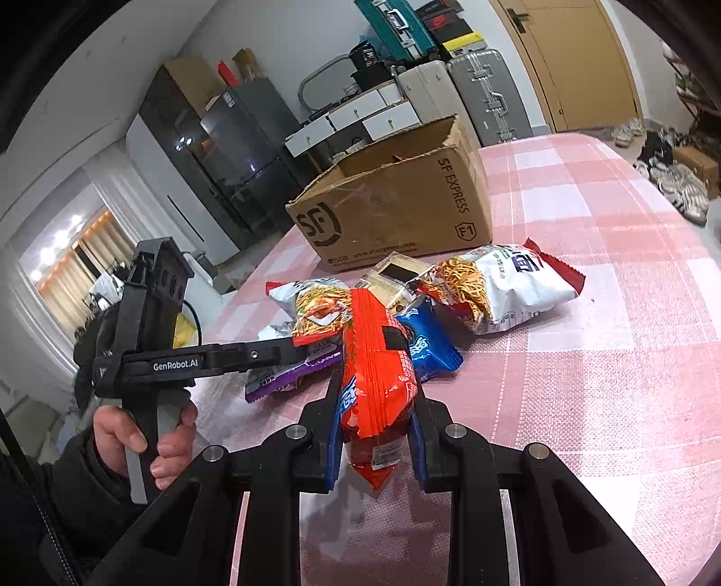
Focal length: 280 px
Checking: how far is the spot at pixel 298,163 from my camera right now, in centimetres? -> 185.8cm
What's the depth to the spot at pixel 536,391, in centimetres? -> 12.8cm
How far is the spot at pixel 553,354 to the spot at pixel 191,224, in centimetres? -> 357.0cm
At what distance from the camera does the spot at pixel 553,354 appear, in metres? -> 0.136m
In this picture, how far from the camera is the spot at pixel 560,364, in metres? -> 0.129m
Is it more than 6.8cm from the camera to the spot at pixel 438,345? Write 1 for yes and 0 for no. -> 1
